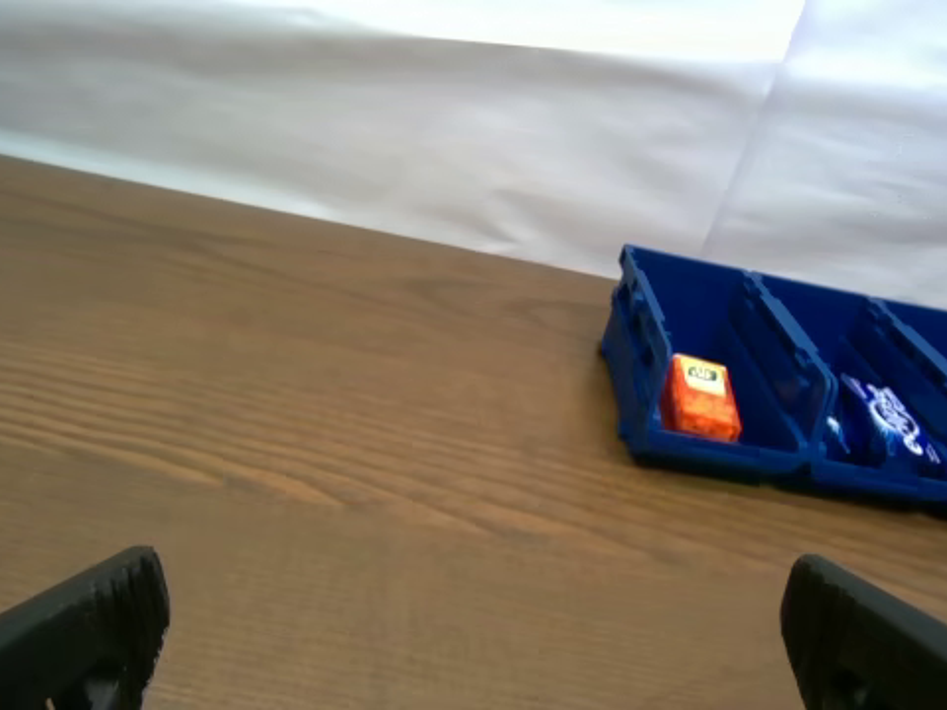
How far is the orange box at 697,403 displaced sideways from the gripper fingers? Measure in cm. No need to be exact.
Right 12 centimeters
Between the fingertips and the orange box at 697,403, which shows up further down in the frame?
The fingertips
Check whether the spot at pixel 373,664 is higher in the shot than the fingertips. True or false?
False
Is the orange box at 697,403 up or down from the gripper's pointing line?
Down
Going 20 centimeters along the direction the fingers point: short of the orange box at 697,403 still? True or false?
True
